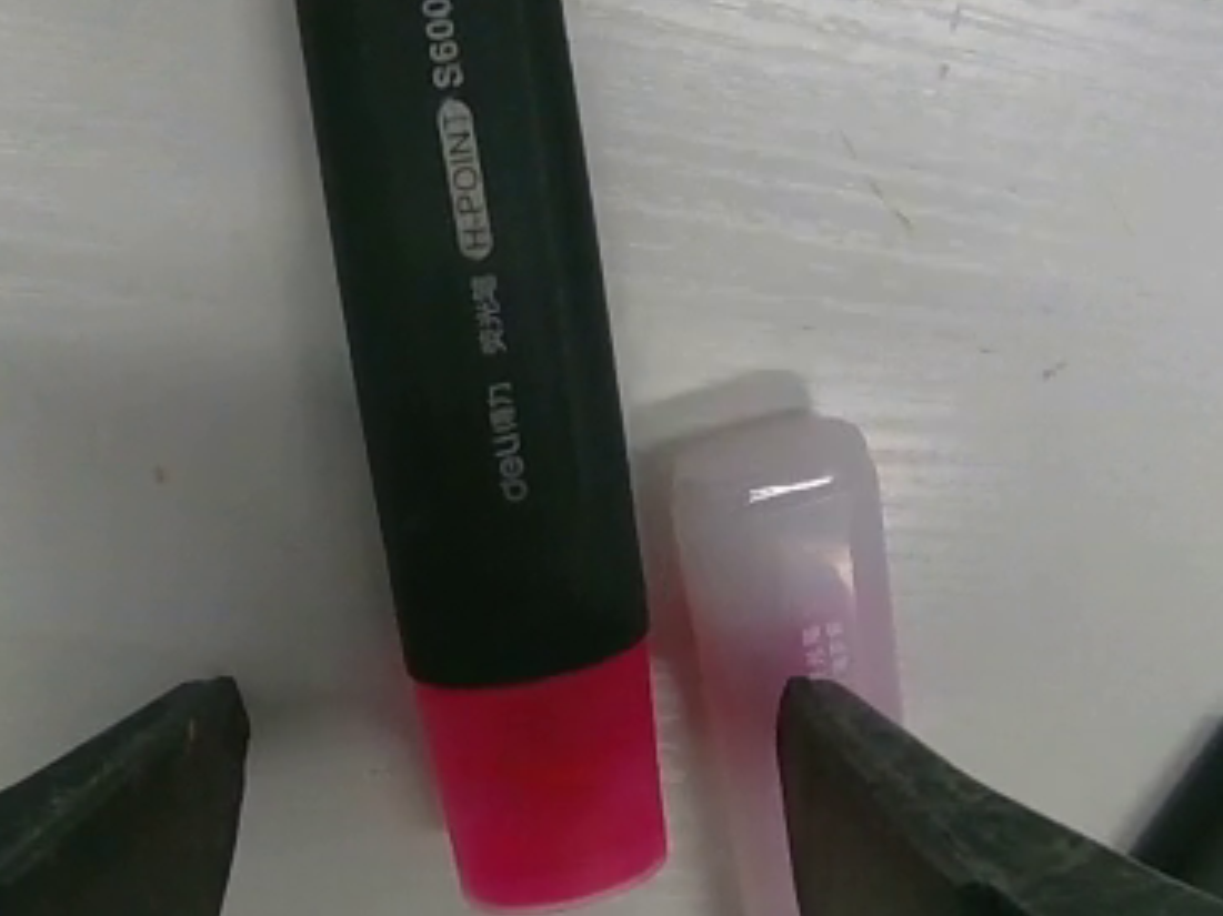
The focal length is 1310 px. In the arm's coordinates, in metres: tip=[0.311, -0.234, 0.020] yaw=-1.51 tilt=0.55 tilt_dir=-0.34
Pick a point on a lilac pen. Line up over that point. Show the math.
Lilac pen: pixel (774, 494)
Spot straight below the gripper: (508, 703)
Gap right in the picture ~ 0.031 m
Gap up in the picture ~ 0.022 m
Picture right, in the arm's axes = (cos(yaw), sin(yaw)) = (cos(-1.51), sin(-1.51)) = (0.061, -0.998)
Picture up, in the arm's axes = (-sin(yaw), cos(yaw)) = (0.998, 0.061)
Move = gap right * picture right + gap up * picture up = 0.031 * (0.061, -0.998) + 0.022 * (0.998, 0.061) = (0.024, -0.030) m
New position = tip + move = (0.311, -0.234) + (0.024, -0.030) = (0.335, -0.264) m
Distance to move = sqrt(0.024**2 + (-0.030)**2) = 0.038 m
Lined up already (within 0.02 m)? 0.038 >= 0.02, so no
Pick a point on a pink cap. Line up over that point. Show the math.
Pink cap: pixel (544, 761)
Spot straight below the gripper: (508, 703)
Gap right in the picture ~ 0.003 m
Gap up in the picture ~ -0.003 m
Picture right, in the arm's axes = (cos(yaw), sin(yaw)) = (cos(-1.51), sin(-1.51)) = (0.061, -0.998)
Picture up, in the arm's axes = (-sin(yaw), cos(yaw)) = (0.998, 0.061)
Move = gap right * picture right + gap up * picture up = 0.003 * (0.061, -0.998) + (-0.003) * (0.998, 0.061) = (-0.003, -0.003) m
New position = tip + move = (0.311, -0.234) + (-0.003, -0.003) = (0.308, -0.237) m
Distance to move = sqrt((-0.003)**2 + (-0.003)**2) = 0.004 m
Lined up already (within 0.02 m)? 0.004 < 0.02, so yes
